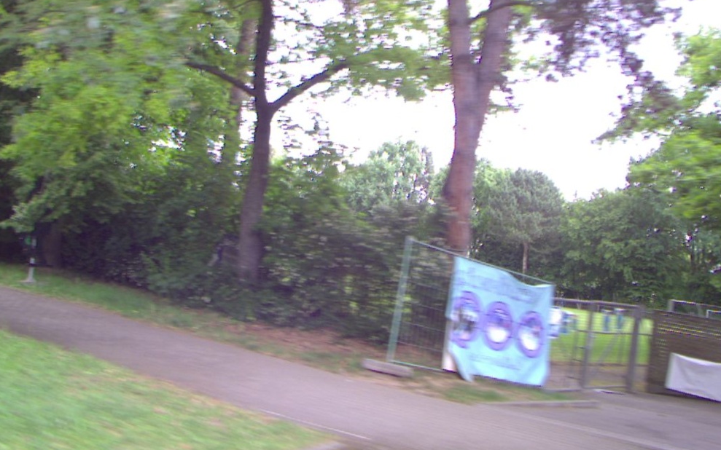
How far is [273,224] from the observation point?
538 inches

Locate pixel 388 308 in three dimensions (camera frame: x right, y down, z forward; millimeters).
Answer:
(449, 1354, 12126)

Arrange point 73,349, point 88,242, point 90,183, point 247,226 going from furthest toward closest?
1. point 88,242
2. point 90,183
3. point 247,226
4. point 73,349

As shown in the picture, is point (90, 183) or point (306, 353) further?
point (90, 183)

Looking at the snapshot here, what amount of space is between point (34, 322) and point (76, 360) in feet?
9.02

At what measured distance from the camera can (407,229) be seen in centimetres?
1226

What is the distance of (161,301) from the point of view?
15.8 m

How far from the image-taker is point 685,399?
588 inches

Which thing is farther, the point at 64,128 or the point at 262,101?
the point at 262,101

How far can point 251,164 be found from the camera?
1434 cm

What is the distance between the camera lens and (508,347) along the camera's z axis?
12.0 m

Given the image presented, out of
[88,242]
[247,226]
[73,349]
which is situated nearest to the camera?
[73,349]

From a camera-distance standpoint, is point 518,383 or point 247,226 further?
point 247,226

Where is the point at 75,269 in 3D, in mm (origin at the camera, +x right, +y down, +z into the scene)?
(-8005, 1185, 19666)

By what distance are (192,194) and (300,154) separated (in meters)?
2.96

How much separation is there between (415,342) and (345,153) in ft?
13.6

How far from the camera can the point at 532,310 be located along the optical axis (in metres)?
12.4

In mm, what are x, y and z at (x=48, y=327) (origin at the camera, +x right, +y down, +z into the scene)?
(-4236, 1334, 9447)

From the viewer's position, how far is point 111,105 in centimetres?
968

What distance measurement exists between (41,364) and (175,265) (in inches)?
389

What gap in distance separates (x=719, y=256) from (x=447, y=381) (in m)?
78.9

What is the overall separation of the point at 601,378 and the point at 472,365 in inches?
307

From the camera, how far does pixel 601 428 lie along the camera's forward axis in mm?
8706
